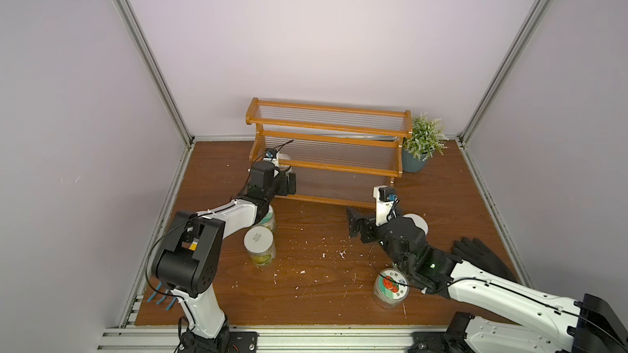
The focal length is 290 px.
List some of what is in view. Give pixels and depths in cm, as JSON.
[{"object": "aluminium front rail", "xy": [318, 350], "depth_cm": 75.4}, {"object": "small potted green plant", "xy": [428, 140], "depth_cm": 98.1}]
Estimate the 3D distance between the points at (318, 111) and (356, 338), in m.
0.65
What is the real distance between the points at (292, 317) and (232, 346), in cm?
16.6
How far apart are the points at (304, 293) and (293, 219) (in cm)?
24.5
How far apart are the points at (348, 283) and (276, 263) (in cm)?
22.4
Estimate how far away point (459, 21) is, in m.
1.25
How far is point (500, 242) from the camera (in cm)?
94.5
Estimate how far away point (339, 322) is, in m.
0.79
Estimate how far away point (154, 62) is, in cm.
98.0
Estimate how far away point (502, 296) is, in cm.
48.6
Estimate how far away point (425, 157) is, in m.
1.01
